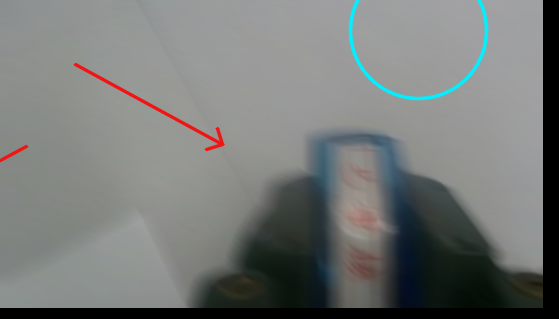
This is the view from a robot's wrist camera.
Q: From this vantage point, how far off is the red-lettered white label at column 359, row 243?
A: Approximately 8.0 centimetres
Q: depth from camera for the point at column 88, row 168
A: Approximately 17.4 centimetres
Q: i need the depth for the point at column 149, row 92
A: Approximately 18.9 centimetres
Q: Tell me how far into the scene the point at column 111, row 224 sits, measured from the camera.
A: Approximately 16.3 centimetres
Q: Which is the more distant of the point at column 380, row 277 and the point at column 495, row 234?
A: The point at column 495, row 234
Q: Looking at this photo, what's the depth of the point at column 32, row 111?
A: Approximately 18.7 centimetres
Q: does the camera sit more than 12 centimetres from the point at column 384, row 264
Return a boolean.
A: False
